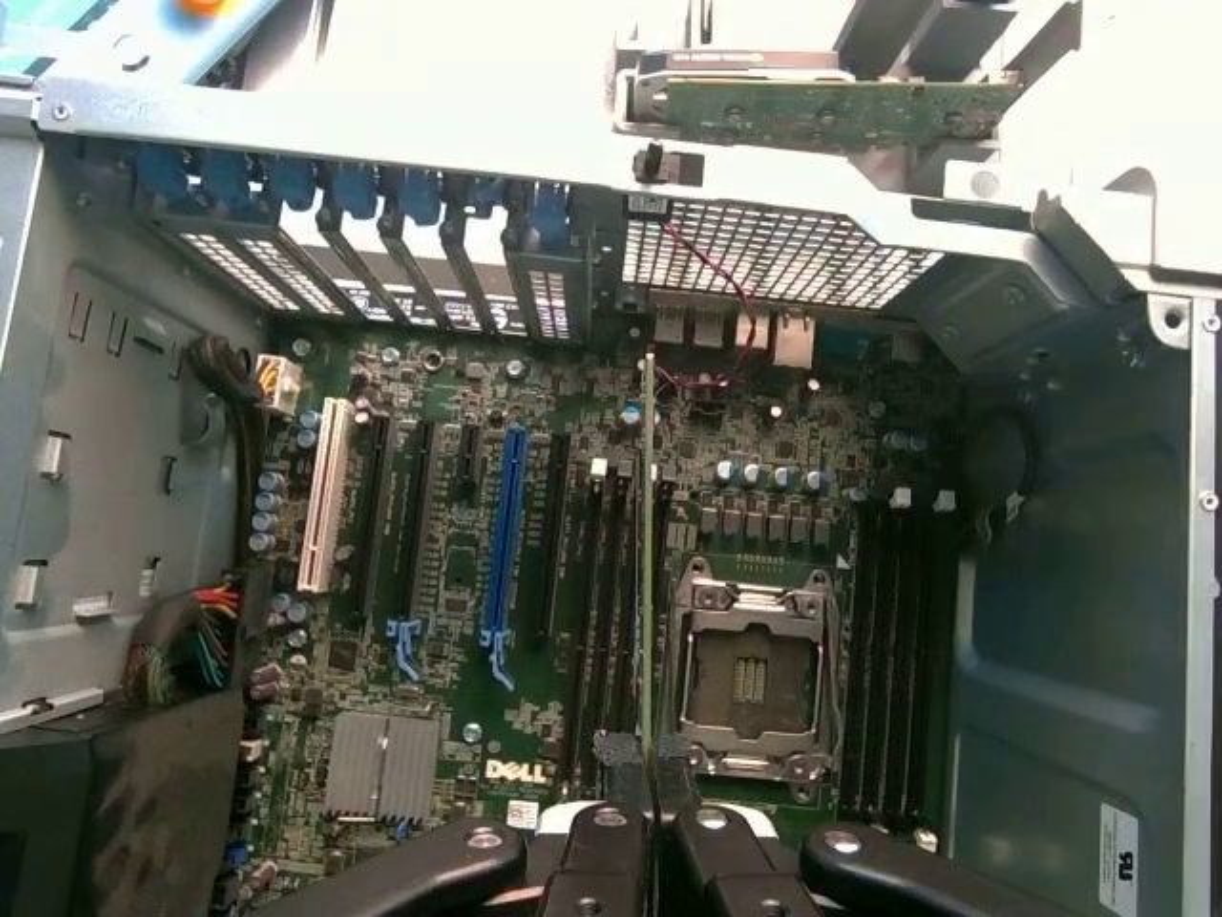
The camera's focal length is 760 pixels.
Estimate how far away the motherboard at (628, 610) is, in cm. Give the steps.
Physical size: about 29.8 cm
Endpoints: (271, 615), (933, 607)
Size in the image = sqrt((933 - 271)^2 + (615 - 607)^2) = 662 px
Depth = focal length * physical size / size in the image = 760 * 29.8 / 662 = 34.2 cm
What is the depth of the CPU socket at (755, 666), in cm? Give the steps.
Physical size: about 8.4 cm
Endpoints: (755, 585), (755, 778)
Size in the image = 778 - 585 = 193 px
Depth = focal length * physical size / size in the image = 760 * 8.4 / 193 = 33.1 cm
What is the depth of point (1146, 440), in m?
0.227
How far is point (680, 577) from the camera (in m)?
0.343
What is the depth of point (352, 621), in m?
0.338
